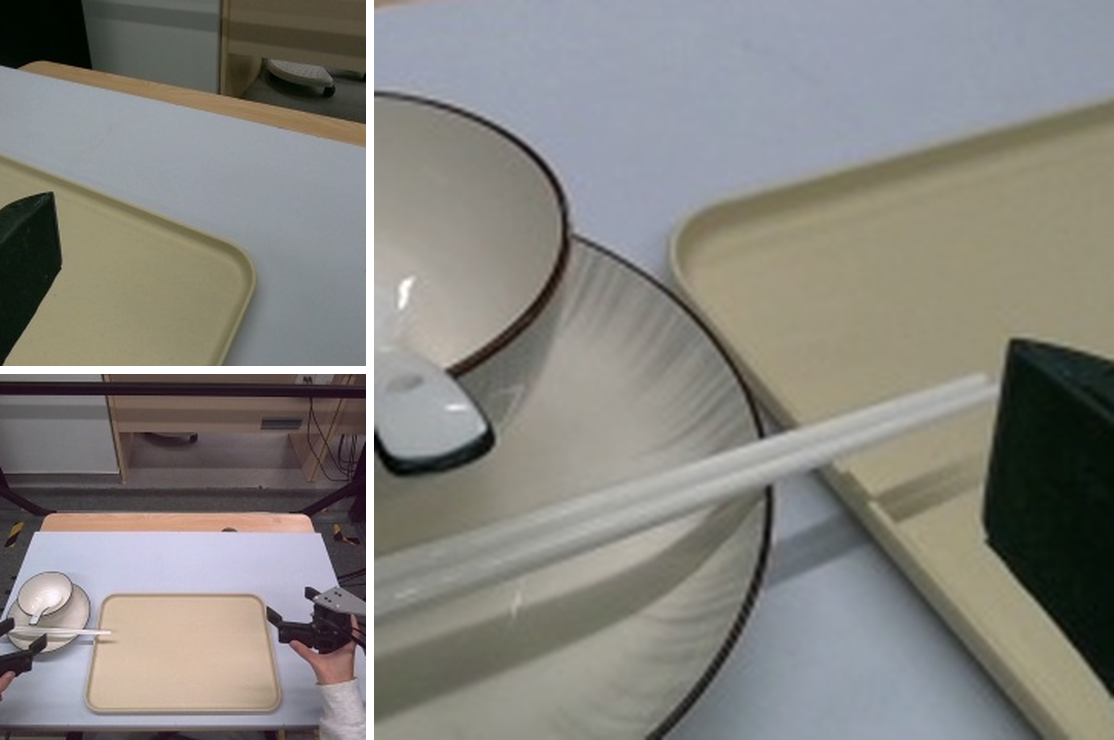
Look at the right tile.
| camera-to-chopsticks at (643, 500) distance | 19.3 cm |
| extra camera distance the point at (923, 290) compared to the point at (702, 370) | 7.8 cm |
| the point at (760, 231) distance from viewpoint | 32.1 cm |
| depth at the point at (572, 6) | 42.9 cm |
| the point at (1024, 278) camera range | 33.0 cm |
| greater camera distance (the point at (656, 637), the point at (1062, 253)) | the point at (1062, 253) |
